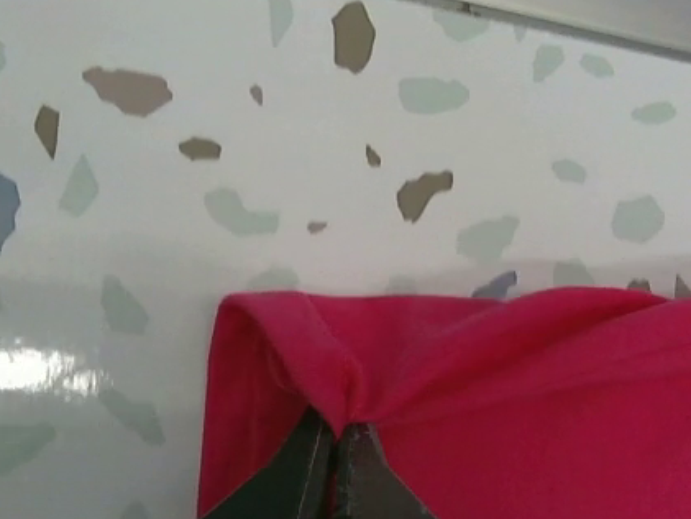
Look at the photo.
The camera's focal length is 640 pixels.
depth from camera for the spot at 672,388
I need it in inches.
6.7in
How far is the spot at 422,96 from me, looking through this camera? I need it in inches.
7.2in
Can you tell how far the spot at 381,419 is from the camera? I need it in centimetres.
14.9cm
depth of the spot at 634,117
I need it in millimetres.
198mm
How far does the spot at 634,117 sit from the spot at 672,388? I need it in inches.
3.3in
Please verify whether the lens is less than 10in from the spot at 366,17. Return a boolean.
true
